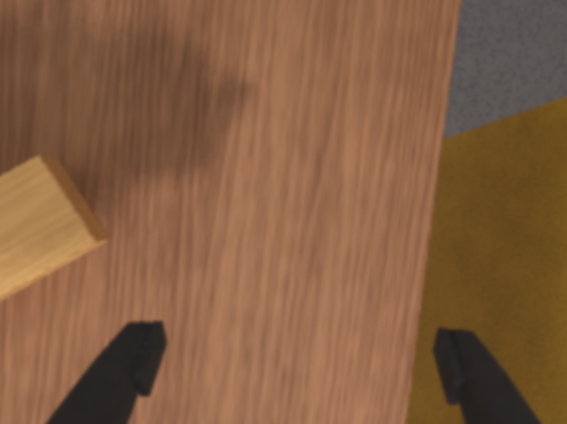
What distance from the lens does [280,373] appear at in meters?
0.286

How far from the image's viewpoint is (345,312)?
0.292 metres

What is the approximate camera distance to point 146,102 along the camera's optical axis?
278mm

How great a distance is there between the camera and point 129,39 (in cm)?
27.7

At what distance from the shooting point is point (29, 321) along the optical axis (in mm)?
268

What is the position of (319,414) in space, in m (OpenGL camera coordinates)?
(0.024, -0.130, -0.289)

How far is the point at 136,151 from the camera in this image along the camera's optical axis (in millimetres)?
277

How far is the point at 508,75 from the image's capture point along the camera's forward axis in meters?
1.295

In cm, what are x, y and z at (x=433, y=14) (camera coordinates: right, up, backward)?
(9.5, 12.4, -30.1)

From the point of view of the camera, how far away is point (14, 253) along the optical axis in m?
0.240

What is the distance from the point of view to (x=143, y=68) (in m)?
0.278
